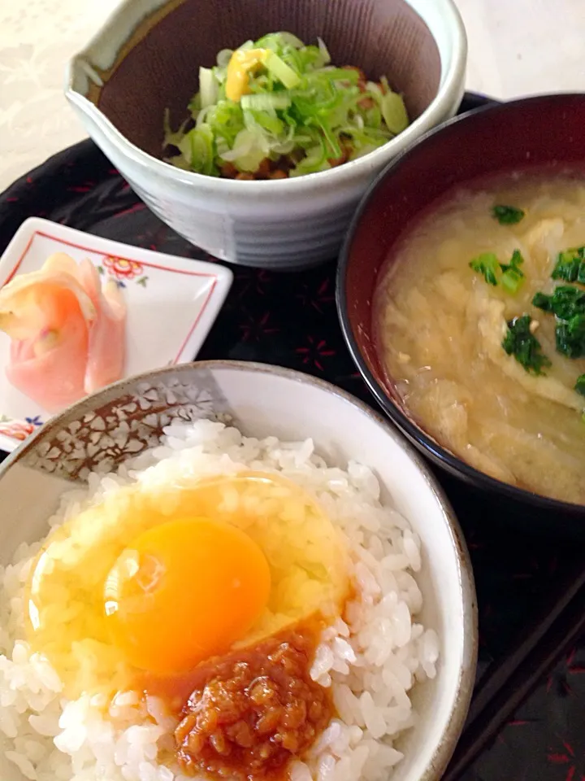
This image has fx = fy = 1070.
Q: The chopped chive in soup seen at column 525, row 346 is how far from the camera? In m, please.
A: 0.271 metres, roughly.
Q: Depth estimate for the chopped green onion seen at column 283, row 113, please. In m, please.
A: It's roughly 0.315 metres from the lens.
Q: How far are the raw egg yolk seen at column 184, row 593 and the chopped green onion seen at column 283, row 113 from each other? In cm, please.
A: 14.4 centimetres or so.
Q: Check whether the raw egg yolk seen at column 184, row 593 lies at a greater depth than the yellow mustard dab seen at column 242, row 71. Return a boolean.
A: False
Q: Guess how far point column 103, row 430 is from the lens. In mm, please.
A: I'd estimate 279 millimetres.
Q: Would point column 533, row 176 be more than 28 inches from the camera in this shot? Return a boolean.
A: False
